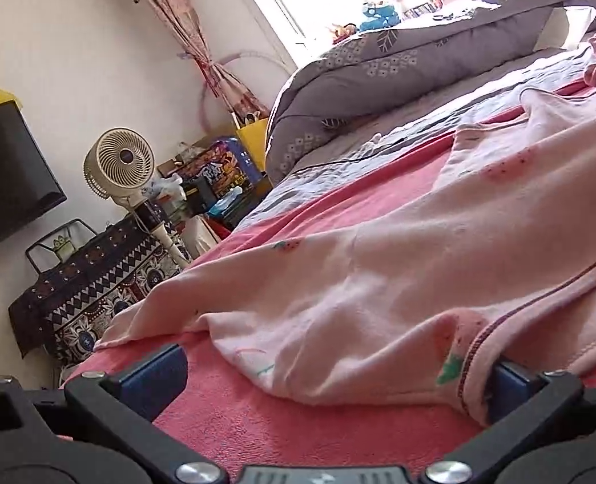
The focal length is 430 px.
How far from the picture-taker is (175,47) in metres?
2.511

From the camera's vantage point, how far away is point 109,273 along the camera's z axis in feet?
4.634

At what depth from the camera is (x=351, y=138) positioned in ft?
3.308

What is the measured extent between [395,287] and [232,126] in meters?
2.408

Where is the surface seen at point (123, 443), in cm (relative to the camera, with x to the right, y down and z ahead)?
(-3.4, 3.8, 6.9)

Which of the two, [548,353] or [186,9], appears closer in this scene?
[548,353]

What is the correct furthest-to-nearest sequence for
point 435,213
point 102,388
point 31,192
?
point 31,192
point 435,213
point 102,388

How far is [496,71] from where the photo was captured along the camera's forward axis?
83.4 cm

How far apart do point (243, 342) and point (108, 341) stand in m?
0.239

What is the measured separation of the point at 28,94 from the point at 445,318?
2.076 metres

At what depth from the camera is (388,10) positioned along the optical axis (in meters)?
2.721

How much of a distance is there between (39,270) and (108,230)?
327mm

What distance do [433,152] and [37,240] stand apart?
154.3 centimetres

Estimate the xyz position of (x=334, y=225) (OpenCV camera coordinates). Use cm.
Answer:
(3.7, -1.7, 43.2)

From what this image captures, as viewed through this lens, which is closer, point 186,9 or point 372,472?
point 372,472

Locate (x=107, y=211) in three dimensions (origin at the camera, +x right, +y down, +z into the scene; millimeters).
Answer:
(-881, -141, 1830)

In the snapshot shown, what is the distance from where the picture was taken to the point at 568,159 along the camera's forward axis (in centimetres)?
17.1

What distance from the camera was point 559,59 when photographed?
2.053 ft

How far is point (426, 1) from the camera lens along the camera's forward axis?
8.457 ft

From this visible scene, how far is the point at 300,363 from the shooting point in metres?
0.187

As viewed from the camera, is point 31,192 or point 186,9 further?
point 186,9

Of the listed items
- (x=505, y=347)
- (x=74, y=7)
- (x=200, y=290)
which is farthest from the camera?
(x=74, y=7)

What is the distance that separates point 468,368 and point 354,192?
0.390m
